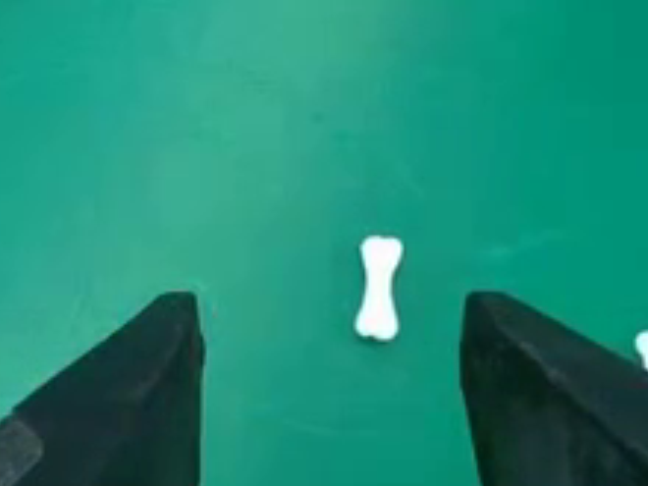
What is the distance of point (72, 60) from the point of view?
25.1 cm

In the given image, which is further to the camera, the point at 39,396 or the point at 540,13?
the point at 540,13

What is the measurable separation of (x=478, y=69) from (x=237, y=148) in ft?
0.242

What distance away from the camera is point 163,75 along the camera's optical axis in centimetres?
25.3

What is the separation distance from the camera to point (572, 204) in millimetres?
253

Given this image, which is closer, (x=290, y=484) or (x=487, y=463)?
(x=487, y=463)

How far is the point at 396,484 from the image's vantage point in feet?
0.699

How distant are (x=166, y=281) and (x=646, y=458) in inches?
6.56

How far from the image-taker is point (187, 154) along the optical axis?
9.57 inches

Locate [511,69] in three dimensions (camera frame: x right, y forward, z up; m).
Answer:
(0.052, 0.271, 0.049)

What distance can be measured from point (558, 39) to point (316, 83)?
2.91 inches

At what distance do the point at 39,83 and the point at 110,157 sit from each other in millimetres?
30

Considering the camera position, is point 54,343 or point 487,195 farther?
point 487,195

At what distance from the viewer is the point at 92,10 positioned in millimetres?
260

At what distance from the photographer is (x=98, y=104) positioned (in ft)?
0.808

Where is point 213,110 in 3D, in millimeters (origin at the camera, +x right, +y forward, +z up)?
(-30, 250, 35)

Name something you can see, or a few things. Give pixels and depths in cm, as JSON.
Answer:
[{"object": "single white bone", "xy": [381, 287], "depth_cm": 23.3}]

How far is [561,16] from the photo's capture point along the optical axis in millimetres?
282
